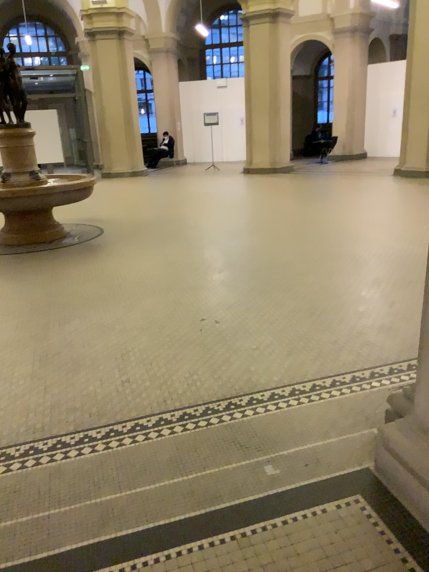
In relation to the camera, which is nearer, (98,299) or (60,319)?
(60,319)

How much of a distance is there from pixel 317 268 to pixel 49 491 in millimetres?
3348

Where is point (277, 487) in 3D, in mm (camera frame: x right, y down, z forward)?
(257, 838, 1910)

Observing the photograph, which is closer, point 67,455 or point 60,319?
point 67,455

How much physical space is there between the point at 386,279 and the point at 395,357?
59.6 inches

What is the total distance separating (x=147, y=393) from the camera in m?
2.65

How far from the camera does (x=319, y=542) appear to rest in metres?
1.64

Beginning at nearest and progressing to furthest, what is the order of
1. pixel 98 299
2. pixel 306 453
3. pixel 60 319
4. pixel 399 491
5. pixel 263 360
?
pixel 399 491 < pixel 306 453 < pixel 263 360 < pixel 60 319 < pixel 98 299

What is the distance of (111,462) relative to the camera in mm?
2107

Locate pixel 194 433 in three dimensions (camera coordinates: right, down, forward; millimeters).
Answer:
(-92, 742, 2281)

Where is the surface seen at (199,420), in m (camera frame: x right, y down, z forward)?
(-0.07, 0.71, 2.38)

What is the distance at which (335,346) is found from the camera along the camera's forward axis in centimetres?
308

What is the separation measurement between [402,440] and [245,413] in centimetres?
83

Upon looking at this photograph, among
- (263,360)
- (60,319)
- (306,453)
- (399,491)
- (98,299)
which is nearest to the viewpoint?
(399,491)

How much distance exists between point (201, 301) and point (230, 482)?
7.03 ft

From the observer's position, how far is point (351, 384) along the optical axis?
2615mm

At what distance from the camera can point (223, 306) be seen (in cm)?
386

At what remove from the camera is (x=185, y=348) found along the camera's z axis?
125 inches

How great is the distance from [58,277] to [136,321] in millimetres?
1594

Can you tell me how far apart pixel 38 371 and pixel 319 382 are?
172 cm

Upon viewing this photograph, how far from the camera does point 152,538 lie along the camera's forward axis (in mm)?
1700

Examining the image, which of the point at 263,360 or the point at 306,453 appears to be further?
the point at 263,360

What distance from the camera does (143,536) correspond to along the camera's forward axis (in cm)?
171
